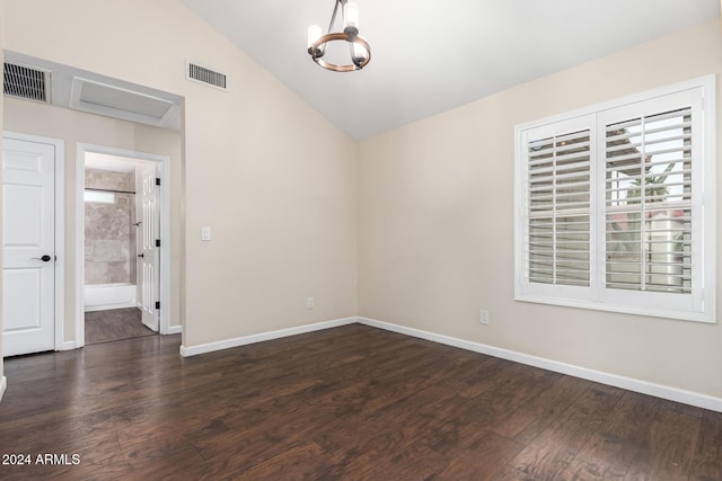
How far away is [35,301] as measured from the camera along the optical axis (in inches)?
141

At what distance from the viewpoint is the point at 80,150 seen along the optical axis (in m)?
3.79

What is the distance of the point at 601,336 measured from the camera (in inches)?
110

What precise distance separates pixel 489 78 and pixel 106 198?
728 cm

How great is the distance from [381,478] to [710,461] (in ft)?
5.63

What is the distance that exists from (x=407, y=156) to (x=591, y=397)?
3.05 m

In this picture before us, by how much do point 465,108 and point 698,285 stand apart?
97.7 inches

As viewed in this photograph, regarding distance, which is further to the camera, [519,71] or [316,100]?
[316,100]

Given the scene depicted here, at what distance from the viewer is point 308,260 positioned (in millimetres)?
4531

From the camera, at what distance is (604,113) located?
2801mm

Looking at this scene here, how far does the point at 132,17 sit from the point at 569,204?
4196 millimetres

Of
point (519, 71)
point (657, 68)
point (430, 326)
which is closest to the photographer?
point (657, 68)

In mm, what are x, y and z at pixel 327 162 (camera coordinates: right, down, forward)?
(-452, -1057, 4734)

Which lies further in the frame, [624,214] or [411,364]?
[411,364]

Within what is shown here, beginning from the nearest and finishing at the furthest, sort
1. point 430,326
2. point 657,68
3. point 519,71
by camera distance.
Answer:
point 657,68, point 519,71, point 430,326

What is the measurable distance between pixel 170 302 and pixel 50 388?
1756 millimetres

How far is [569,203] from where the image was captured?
2990 millimetres

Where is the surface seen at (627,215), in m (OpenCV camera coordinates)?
(2.06, -0.19, 2.69)

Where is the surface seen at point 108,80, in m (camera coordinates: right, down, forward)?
(-2.22, -1.41, 3.06)

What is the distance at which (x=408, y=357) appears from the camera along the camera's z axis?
3457mm

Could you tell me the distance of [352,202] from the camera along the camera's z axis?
5.04 meters

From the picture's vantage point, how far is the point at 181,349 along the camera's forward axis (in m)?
3.52

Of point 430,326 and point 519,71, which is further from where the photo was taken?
point 430,326
